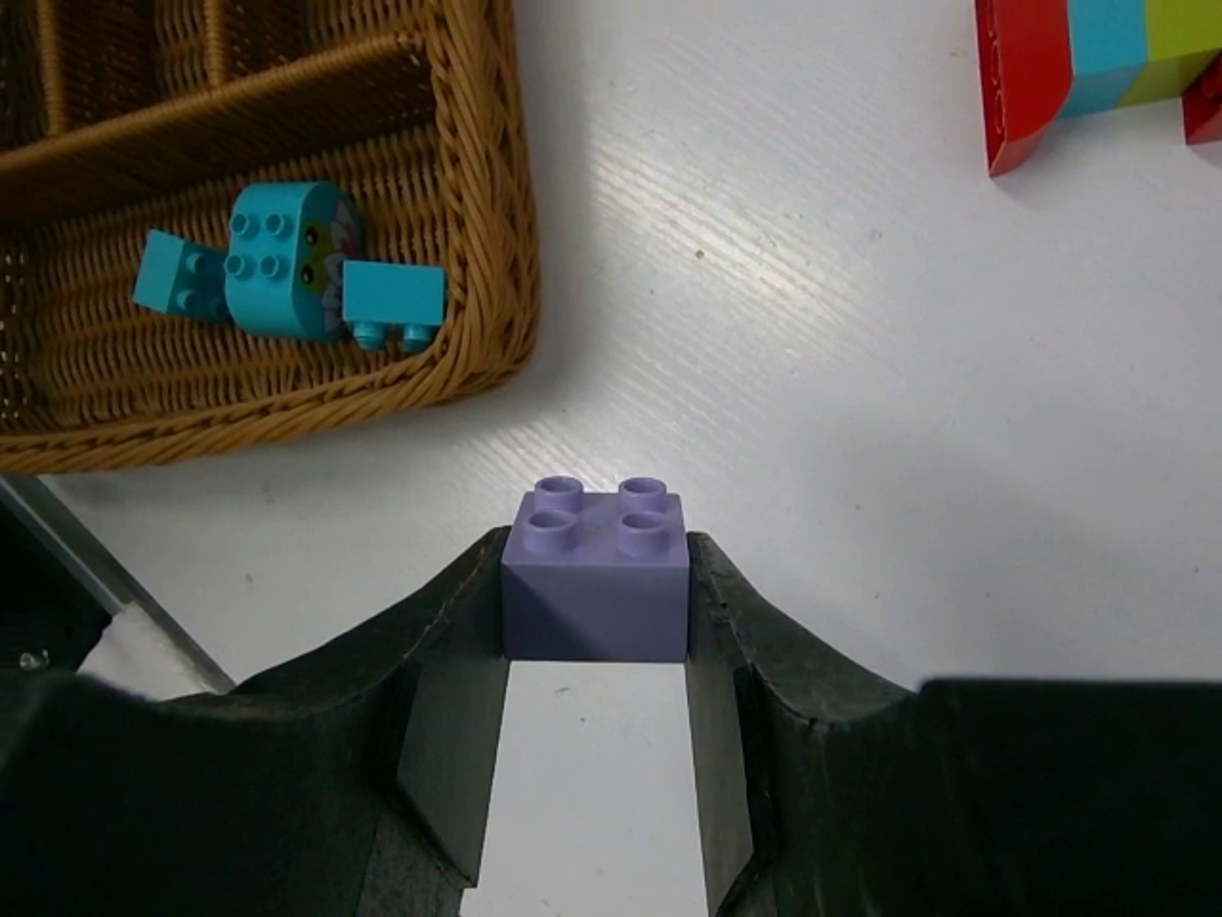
(1) Quick check: the purple lego at pixel (592, 562) wider than 20 millimeters?
A. No
B. Yes
Solution: B
(2) Where along the depth axis is the wicker tray, counting from the camera?
A. 271 millimeters
B. 2865 millimeters
C. 595 millimeters
D. 1306 millimeters
Solution: A
